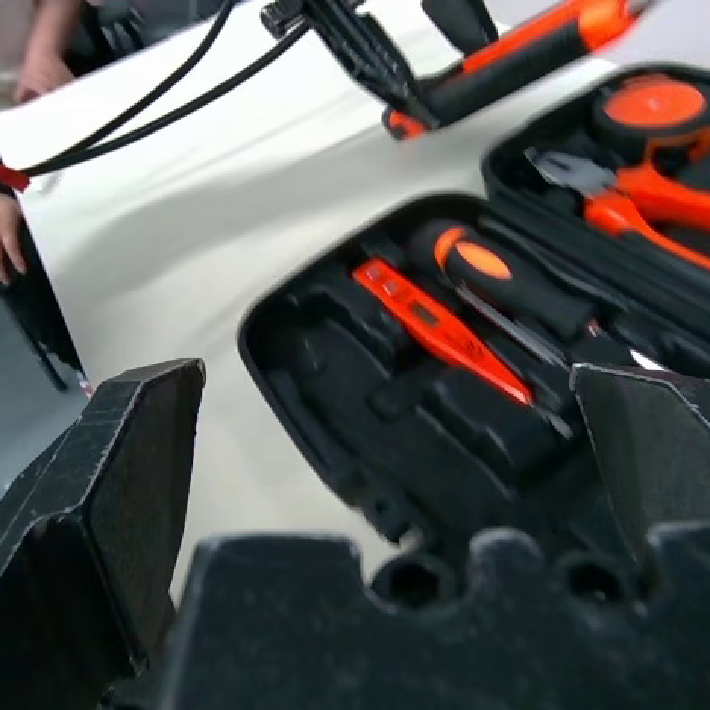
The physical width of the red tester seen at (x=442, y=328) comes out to 2 cm.
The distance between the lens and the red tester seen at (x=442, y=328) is 24 cm.
